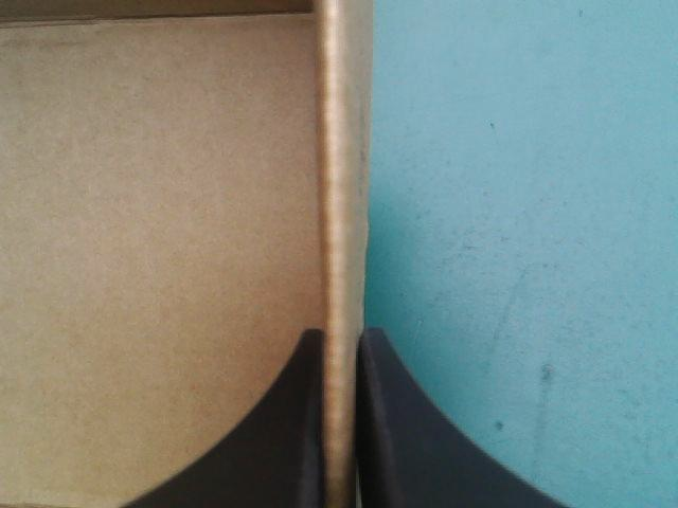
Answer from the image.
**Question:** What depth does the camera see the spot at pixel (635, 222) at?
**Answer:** 29.7cm

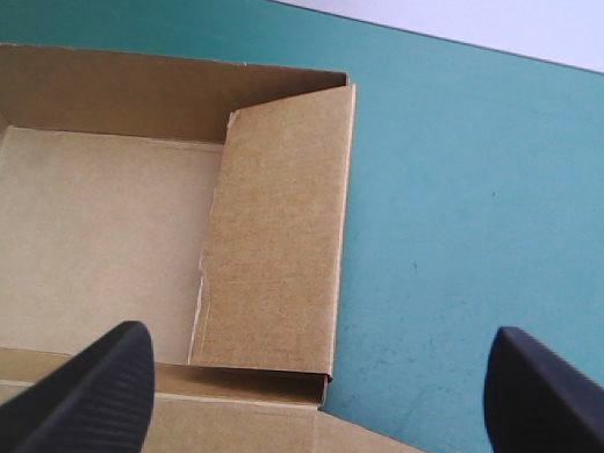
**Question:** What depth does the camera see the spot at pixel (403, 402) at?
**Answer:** 39.8cm

